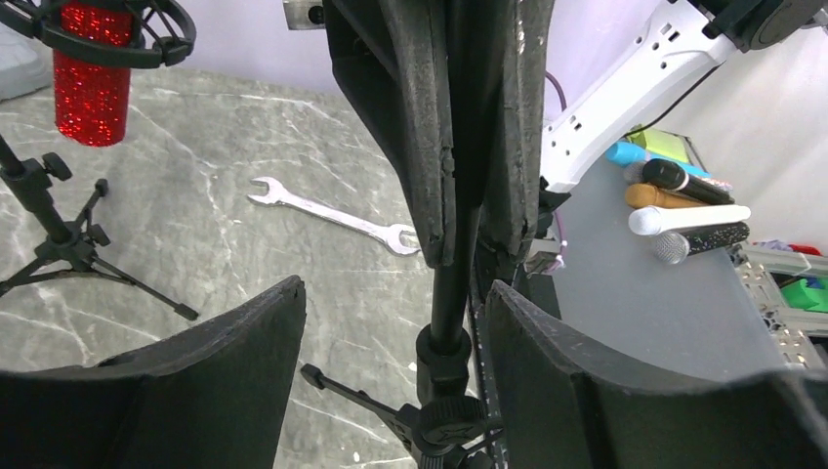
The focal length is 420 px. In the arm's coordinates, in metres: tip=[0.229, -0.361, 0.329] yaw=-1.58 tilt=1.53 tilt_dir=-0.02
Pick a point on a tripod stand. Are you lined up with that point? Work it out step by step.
Tripod stand: at (76, 236)
Spot straight below the gripper: (395, 286)
Gap right in the picture ≈ -0.241 m
Gap up in the picture ≈ 0.140 m
Picture right, in the arm's axes = (cos(yaw), sin(yaw)) = (cos(-1.58), sin(-1.58)) = (-0.009, -1.000)
Picture up, in the arm's axes = (-sin(yaw), cos(yaw)) = (1.000, -0.009)
Move = gap right × picture right + gap up × picture up = -0.241 × (-0.009, -1.000) + 0.140 × (1.000, -0.009) = (0.142, 0.240) m
Goal = tip + move = (0.229, -0.361) + (0.142, 0.240) = (0.371, -0.121) m
Distance to move = √(0.142² + 0.240²) = 0.279 m
Lined up (within 0.02 m)? 0.279 ≥ 0.02, so no
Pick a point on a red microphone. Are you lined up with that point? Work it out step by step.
Red microphone: at (90, 85)
Spot straight below the gripper: (395, 286)
Gap right in the picture ≈ -0.182 m
Gap up in the picture ≈ 0.148 m
Picture right, in the arm's axes = (cos(yaw), sin(yaw)) = (cos(-1.58), sin(-1.58)) = (-0.009, -1.000)
Picture up, in the arm's axes = (-sin(yaw), cos(yaw)) = (1.000, -0.009)
Move = gap right × picture right + gap up × picture up = -0.182 × (-0.009, -1.000) + 0.148 × (1.000, -0.009) = (0.150, 0.181) m
Goal = tip + move = (0.229, -0.361) + (0.150, 0.181) = (0.379, -0.180) m
Distance to move = √(0.150² + 0.181²) = 0.235 m
Lined up (within 0.02 m)? 0.235 ≥ 0.02, so no
